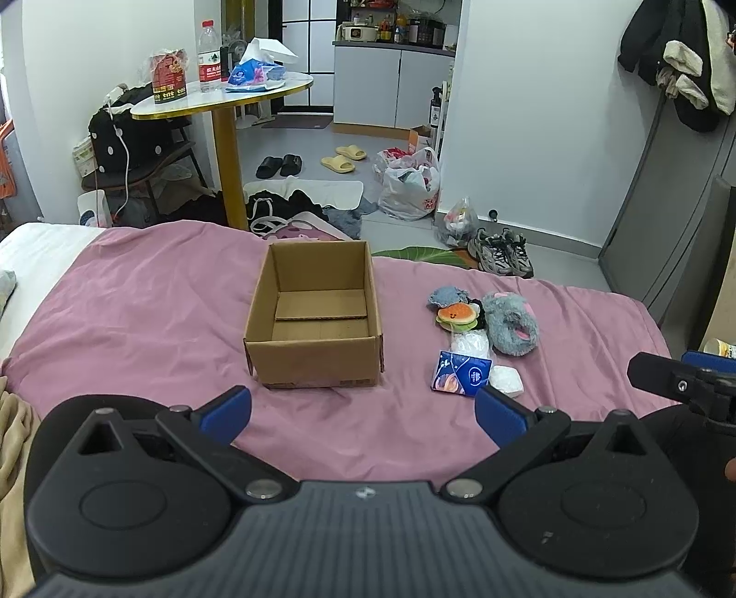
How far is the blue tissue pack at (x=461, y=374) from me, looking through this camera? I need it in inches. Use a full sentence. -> In this image, the depth of the blue tissue pack at (x=461, y=374) is roughly 16.5 in.
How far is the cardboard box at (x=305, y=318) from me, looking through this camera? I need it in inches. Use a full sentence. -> In this image, the depth of the cardboard box at (x=305, y=318) is roughly 19.8 in.
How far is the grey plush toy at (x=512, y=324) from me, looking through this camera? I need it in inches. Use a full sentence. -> In this image, the depth of the grey plush toy at (x=512, y=324) is roughly 18.0 in.
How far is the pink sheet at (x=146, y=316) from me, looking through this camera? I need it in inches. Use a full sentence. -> In this image, the depth of the pink sheet at (x=146, y=316) is roughly 19.4 in.
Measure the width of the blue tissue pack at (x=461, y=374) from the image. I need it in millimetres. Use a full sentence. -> Width-wise, the blue tissue pack at (x=461, y=374) comes in at 51 mm.
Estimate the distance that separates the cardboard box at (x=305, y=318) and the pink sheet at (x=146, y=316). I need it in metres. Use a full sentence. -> The pink sheet at (x=146, y=316) lies at a distance from the cardboard box at (x=305, y=318) of about 0.277 m.
